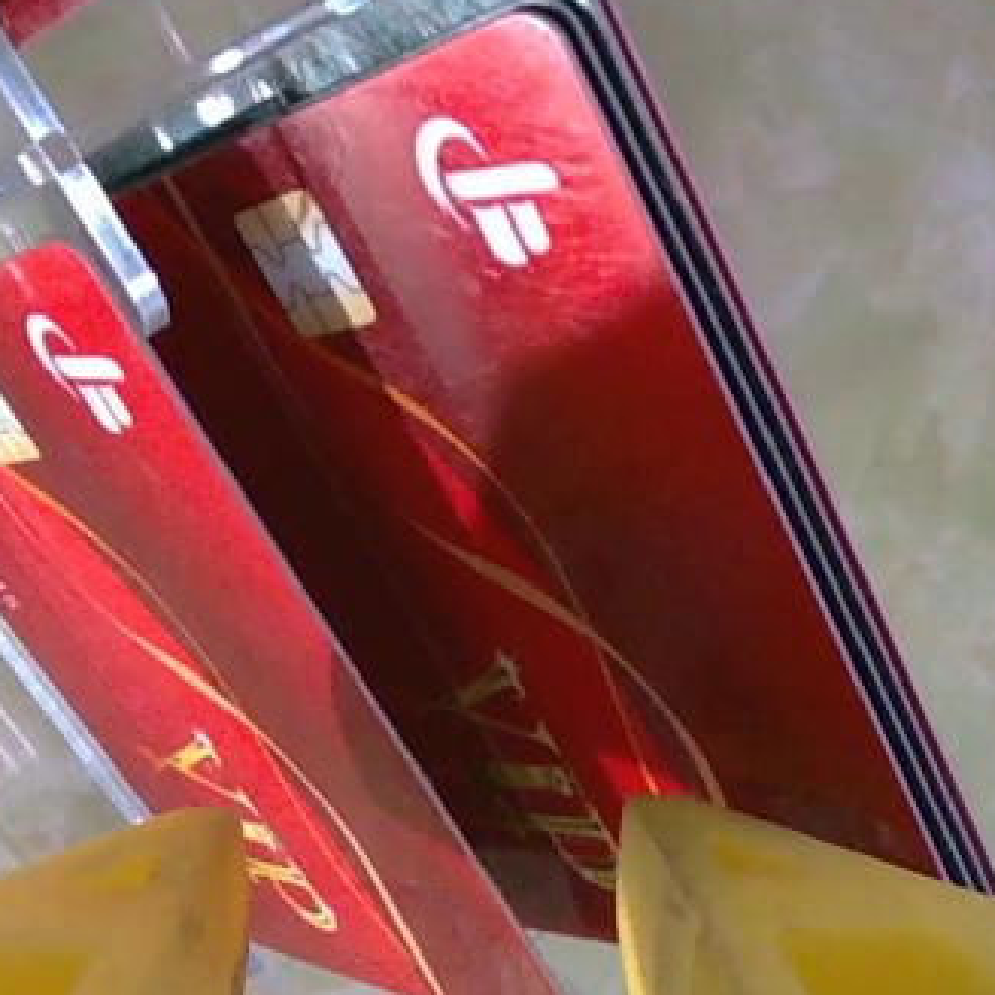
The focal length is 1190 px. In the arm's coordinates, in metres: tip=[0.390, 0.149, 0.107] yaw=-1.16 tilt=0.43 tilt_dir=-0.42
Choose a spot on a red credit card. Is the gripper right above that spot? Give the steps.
Red credit card: at (16, 401)
Spot straight below the gripper: (414, 829)
Error right in the picture ≈ -0.028 m
Error up in the picture ≈ 0.036 m
Picture right, in the arm's axes = (cos(yaw), sin(yaw)) = (cos(-1.16), sin(-1.16)) = (0.399, -0.917)
Picture up, in the arm's axes = (-sin(yaw), cos(yaw)) = (0.917, 0.399)
Move = error right × picture right + error up × picture up = -0.028 × (0.399, -0.917) + 0.036 × (0.917, 0.399) = (0.022, 0.040) m
New position = tip + move = (0.390, 0.149) + (0.022, 0.040) = (0.412, 0.189) m
Distance to move = √(0.022² + 0.040²) = 0.046 m
Lined up (within 0.02 m)? 0.046 ≥ 0.02, so no
